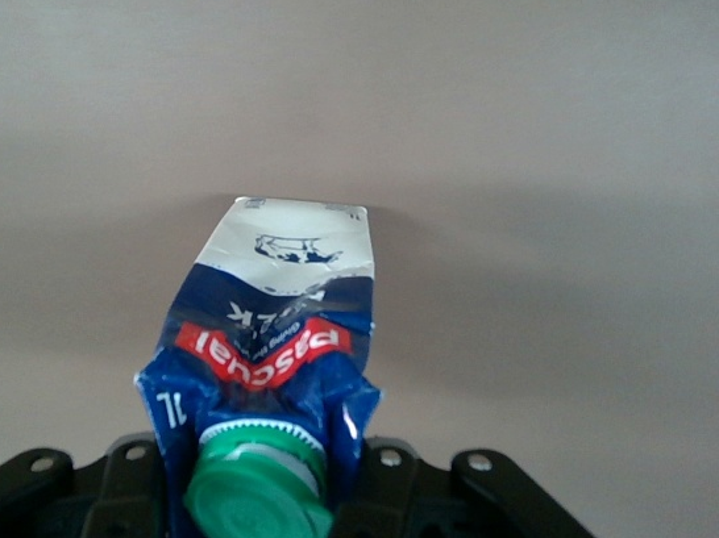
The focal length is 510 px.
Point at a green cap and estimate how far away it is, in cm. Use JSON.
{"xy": [257, 497], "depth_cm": 10.3}
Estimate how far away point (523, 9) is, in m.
0.293
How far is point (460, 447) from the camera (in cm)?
36.4
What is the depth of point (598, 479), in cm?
36.5
